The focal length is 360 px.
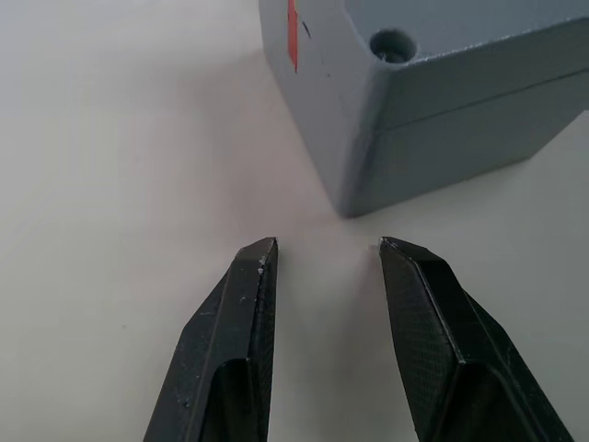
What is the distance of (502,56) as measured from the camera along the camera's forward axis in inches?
2.42

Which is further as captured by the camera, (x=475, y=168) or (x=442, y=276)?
(x=475, y=168)

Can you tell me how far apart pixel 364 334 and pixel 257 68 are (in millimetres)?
97

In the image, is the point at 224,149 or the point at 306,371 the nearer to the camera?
the point at 306,371

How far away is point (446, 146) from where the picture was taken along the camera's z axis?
0.09 metres

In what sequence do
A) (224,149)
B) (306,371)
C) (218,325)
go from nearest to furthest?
(218,325) < (306,371) < (224,149)

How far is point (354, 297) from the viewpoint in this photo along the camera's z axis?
98 mm

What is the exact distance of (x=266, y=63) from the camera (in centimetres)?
13.1

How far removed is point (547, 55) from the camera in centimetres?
6.5

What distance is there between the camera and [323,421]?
82mm

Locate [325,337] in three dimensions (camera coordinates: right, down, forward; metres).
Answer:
(0.008, 0.030, 0.093)

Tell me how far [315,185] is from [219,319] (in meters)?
0.06

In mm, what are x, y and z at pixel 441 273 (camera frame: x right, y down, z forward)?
(29, 11, 72)

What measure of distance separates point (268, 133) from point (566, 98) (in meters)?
0.08

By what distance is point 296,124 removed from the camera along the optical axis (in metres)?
0.12

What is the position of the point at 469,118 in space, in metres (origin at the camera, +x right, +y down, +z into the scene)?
(0.036, -0.021, 0.076)

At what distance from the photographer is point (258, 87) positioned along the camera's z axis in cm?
12.7

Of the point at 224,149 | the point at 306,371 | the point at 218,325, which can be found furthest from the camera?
the point at 224,149

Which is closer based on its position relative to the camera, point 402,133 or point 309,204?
point 402,133

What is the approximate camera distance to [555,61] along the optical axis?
6.7cm

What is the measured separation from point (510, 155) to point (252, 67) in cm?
9.0

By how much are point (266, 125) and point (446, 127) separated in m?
0.06

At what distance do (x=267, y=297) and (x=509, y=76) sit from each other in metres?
0.06
